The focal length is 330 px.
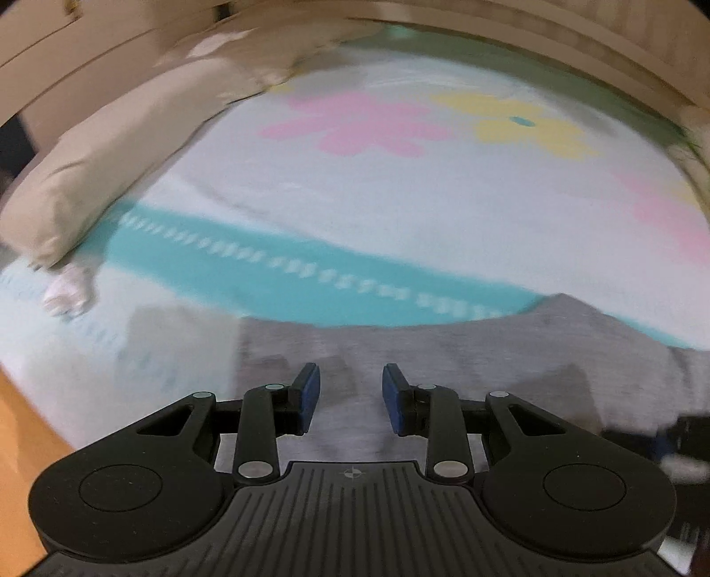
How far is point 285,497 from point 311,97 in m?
0.658

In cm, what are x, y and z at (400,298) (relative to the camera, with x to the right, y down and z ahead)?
(4.3, -0.1, 30.0)

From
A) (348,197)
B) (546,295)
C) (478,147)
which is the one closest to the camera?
(546,295)

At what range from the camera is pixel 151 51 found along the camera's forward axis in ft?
1.803

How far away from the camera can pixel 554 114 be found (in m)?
0.558

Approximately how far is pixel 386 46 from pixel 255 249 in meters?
0.843

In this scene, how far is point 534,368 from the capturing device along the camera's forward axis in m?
0.239

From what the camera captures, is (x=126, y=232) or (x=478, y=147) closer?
(x=126, y=232)

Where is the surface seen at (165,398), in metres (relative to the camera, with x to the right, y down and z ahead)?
(-0.163, 0.086, 0.242)

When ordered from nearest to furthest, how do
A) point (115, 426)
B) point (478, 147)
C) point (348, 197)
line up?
point (115, 426) < point (348, 197) < point (478, 147)

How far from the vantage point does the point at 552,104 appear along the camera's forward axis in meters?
0.594

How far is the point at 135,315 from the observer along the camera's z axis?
285mm

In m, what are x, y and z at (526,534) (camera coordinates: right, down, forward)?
(0.030, 0.041, 0.040)

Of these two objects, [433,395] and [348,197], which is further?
[348,197]

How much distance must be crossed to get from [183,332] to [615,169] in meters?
0.751

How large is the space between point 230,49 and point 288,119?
13.56 inches

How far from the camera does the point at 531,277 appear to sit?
0.314 metres

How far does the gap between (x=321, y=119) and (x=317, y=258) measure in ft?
1.018

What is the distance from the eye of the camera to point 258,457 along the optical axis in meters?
0.065

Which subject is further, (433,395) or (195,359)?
(195,359)

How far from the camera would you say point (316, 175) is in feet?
1.326

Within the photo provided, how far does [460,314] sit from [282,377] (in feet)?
0.545

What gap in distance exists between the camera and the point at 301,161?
0.423 meters
